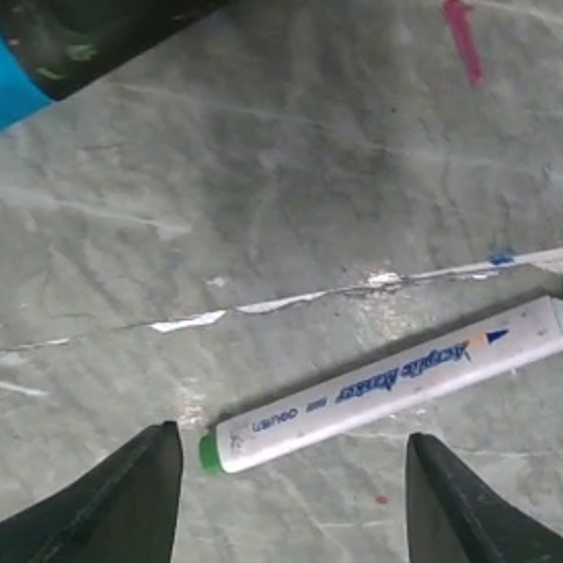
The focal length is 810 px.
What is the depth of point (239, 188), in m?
0.17
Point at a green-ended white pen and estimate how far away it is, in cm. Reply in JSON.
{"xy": [537, 329], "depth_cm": 17.2}
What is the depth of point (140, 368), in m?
0.20
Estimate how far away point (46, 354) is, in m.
0.20
